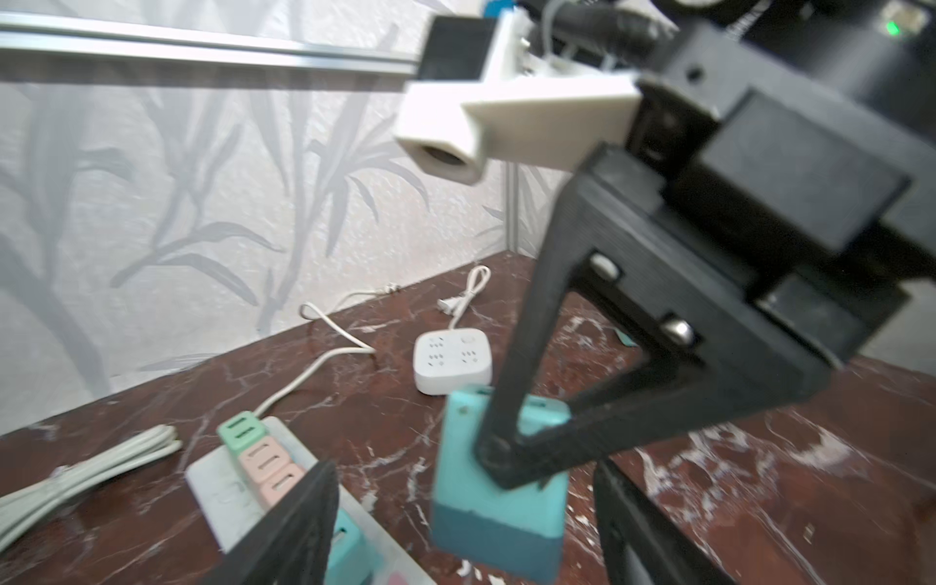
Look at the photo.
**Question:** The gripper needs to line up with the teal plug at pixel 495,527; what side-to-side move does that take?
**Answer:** Should be 1.0cm right.

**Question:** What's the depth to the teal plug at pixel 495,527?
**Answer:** Maybe 10.0cm.

